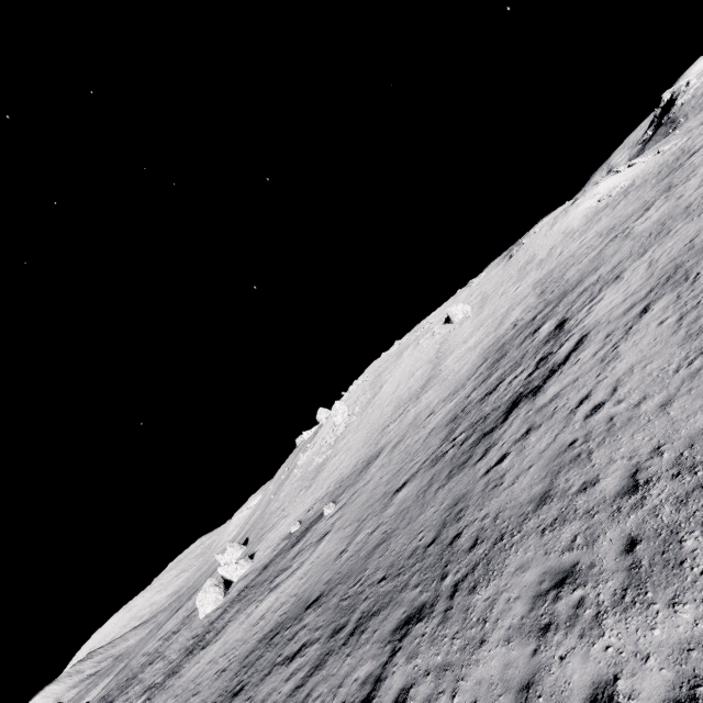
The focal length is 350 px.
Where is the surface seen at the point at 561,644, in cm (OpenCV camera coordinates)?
(319, 444, 534)

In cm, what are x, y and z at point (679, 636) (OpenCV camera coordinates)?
(402, 349, 430)

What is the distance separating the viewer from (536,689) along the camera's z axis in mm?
5090

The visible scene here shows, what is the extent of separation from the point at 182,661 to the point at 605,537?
31.3 metres

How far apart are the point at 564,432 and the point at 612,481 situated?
316 centimetres

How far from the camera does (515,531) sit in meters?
8.33

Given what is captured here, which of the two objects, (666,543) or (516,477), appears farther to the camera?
(516,477)

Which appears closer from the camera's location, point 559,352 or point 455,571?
point 455,571

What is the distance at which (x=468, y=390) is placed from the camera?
2445 cm

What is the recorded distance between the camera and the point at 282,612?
17.0 m

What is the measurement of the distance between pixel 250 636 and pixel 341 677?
38.6 feet

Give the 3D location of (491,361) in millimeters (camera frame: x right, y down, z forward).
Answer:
(10341, 770, 25953)

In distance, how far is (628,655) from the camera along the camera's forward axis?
4551mm

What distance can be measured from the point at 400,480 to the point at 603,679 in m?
15.5

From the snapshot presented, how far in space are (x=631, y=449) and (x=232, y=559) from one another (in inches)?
1958

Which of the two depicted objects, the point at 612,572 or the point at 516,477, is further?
the point at 516,477

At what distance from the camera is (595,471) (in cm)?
786

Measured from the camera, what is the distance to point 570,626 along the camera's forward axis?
17.9ft

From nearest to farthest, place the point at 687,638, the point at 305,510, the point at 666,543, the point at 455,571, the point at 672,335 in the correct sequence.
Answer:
1. the point at 687,638
2. the point at 666,543
3. the point at 455,571
4. the point at 672,335
5. the point at 305,510

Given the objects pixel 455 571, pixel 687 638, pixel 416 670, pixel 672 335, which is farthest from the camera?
pixel 672 335

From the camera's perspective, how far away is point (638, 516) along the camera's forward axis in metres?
6.10

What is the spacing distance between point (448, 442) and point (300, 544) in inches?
631

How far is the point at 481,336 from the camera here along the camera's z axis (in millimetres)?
36594
